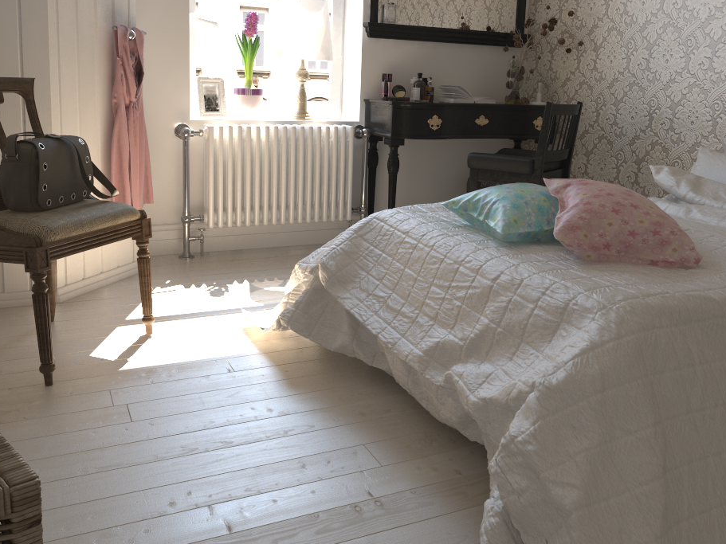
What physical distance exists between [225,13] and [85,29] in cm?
109

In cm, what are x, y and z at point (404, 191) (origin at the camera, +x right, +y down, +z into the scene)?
(25, -48, 416)

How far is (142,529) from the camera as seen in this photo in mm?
1512

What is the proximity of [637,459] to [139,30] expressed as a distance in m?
2.68

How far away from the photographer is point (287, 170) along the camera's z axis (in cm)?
373

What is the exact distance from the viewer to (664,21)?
10.8 ft

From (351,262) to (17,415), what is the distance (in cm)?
102

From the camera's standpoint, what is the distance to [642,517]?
3.89ft

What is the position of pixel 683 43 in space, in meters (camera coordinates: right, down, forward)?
(1.52, -1.08, 3.21)

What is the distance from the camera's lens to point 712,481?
4.36ft

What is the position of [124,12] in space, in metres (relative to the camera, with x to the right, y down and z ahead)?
(-1.04, -1.13, 2.96)

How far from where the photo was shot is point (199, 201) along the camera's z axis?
3661 millimetres

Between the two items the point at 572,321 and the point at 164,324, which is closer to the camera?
the point at 572,321

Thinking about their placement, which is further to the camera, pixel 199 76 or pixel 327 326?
pixel 199 76

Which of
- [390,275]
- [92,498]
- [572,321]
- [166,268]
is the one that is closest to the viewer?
[572,321]

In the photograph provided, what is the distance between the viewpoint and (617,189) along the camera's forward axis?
1.81 metres

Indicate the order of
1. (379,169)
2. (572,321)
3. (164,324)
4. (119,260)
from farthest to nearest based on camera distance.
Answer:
1. (379,169)
2. (119,260)
3. (164,324)
4. (572,321)

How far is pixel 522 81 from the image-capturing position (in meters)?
3.99

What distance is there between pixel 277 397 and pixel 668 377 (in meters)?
1.14

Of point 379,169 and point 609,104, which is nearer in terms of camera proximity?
point 609,104

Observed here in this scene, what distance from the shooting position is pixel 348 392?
216cm

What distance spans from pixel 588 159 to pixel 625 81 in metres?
0.49

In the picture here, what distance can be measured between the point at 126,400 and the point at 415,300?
0.87 metres
